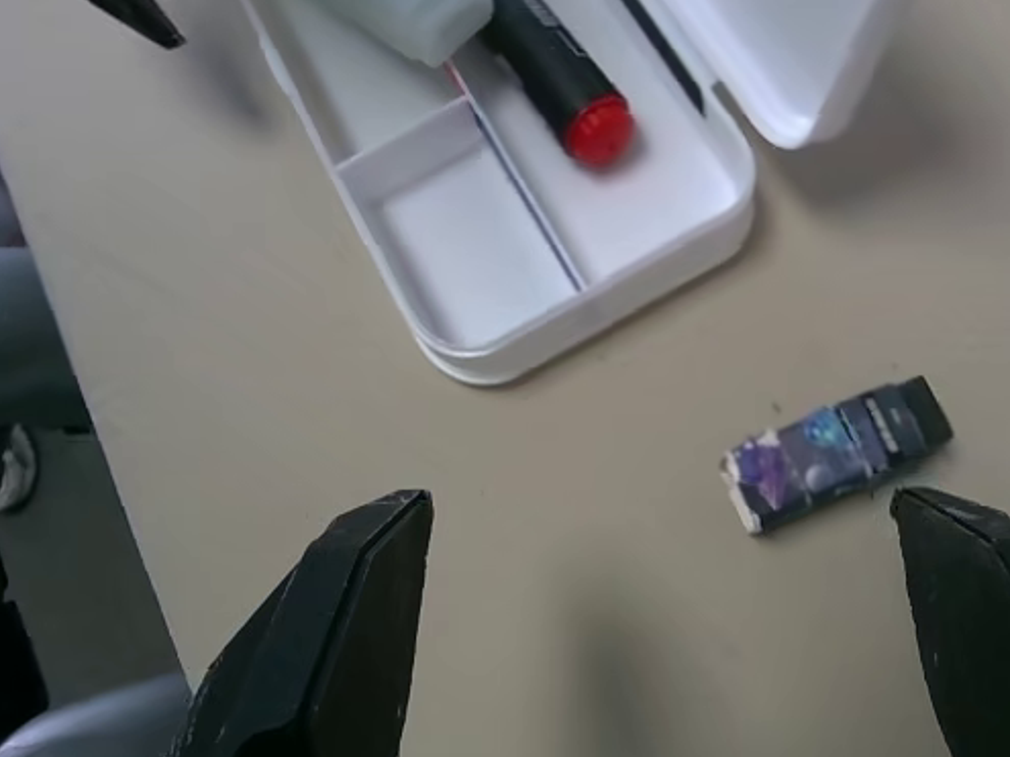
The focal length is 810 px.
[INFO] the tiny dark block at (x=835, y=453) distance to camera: 16 cm
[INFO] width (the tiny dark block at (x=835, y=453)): 2 cm
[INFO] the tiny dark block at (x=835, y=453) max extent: 4 cm
